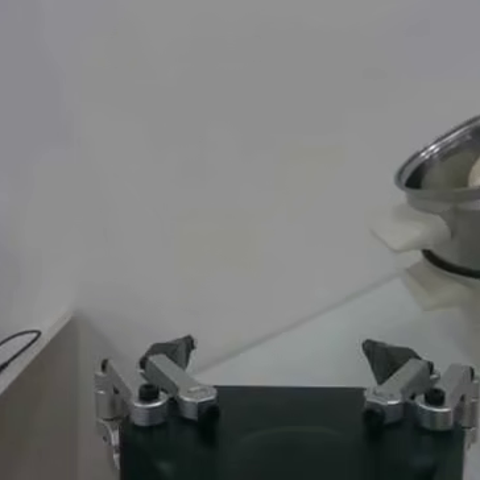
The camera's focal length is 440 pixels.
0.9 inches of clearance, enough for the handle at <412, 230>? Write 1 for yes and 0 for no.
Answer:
0
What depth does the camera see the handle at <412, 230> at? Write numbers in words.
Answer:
fourteen inches
